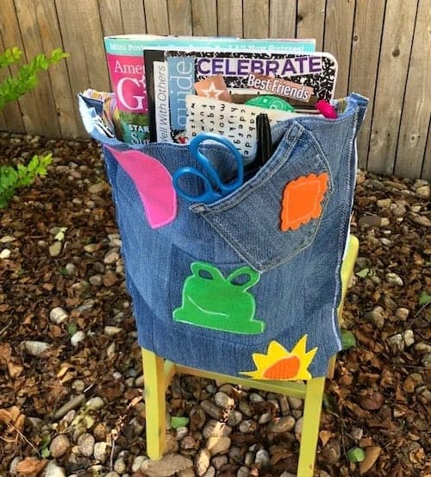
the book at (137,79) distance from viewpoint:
104cm
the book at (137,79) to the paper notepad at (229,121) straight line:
14cm
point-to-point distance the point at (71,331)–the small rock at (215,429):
33cm
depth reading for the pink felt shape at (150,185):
99cm
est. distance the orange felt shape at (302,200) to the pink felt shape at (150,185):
16cm
